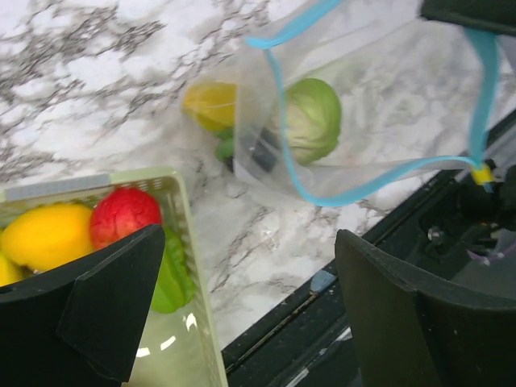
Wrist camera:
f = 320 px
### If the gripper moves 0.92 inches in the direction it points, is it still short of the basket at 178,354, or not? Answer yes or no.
no

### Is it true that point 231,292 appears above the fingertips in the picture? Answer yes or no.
no

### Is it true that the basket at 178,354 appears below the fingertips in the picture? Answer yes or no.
yes

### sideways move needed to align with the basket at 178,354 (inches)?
3.5 left

